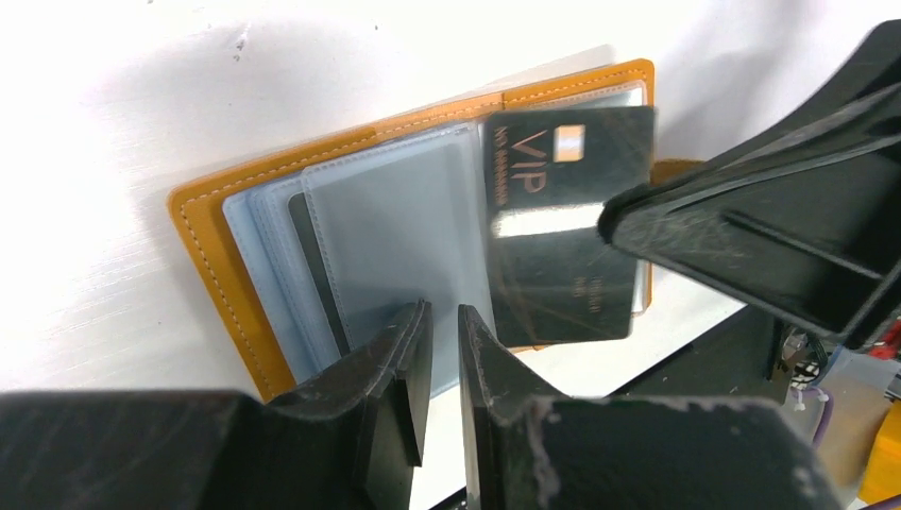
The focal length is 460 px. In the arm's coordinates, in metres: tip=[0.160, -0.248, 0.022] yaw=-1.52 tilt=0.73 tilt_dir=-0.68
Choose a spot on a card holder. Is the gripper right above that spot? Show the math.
Card holder: at (217, 213)
Spot straight below the gripper: (431, 302)
Offset right in the image ≈ -0.059 m
Offset up in the image ≈ 0.039 m
Image right, in the arm's axes = (cos(yaw), sin(yaw)) = (cos(-1.52), sin(-1.52)) = (0.051, -0.999)
Image up, in the arm's axes = (-sin(yaw), cos(yaw)) = (0.999, 0.051)
Move = offset right × image right + offset up × image up = -0.059 × (0.051, -0.999) + 0.039 × (0.999, 0.051) = (0.036, 0.061) m
Target = tip + move = (0.160, -0.248) + (0.036, 0.061) = (0.196, -0.187) m
Distance to move = √(0.036² + 0.061²) = 0.071 m
Lined up (within 0.02 m)? 0.071 ≥ 0.02, so no
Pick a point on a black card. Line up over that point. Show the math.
Black card: at (567, 156)
Spot straight below the gripper: (431, 302)
Offset right in the image ≈ 0.042 m
Offset up in the image ≈ 0.048 m
Image right, in the arm's axes = (cos(yaw), sin(yaw)) = (cos(-1.52), sin(-1.52)) = (0.051, -0.999)
Image up, in the arm's axes = (-sin(yaw), cos(yaw)) = (0.999, 0.051)
Move = offset right × image right + offset up × image up = 0.042 × (0.051, -0.999) + 0.048 × (0.999, 0.051) = (0.050, -0.040) m
Target = tip + move = (0.160, -0.248) + (0.050, -0.040) = (0.210, -0.288) m
Distance to move = √(0.050² + (-0.040)²) = 0.064 m
Lined up before moving (within 0.02 m)? 0.064 ≥ 0.02, so no
